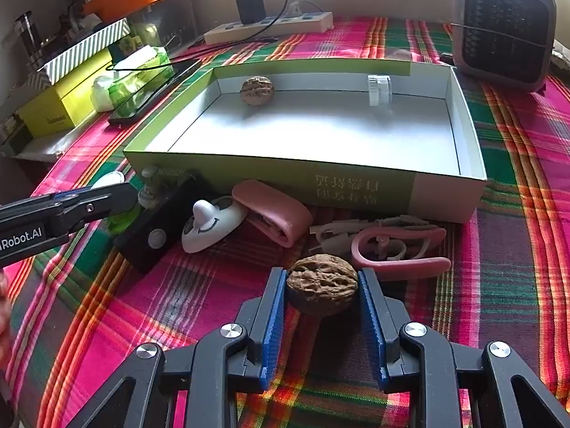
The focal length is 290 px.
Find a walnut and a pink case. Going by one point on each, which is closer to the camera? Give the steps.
Walnut: at (322, 283), depth ≈ 10.9 cm
Pink case: at (284, 218), depth ≈ 13.9 cm
Depths: 10.9 < 13.9
Answer: walnut
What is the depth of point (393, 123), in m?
0.215
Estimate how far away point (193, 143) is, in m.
0.231
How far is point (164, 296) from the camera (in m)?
0.139
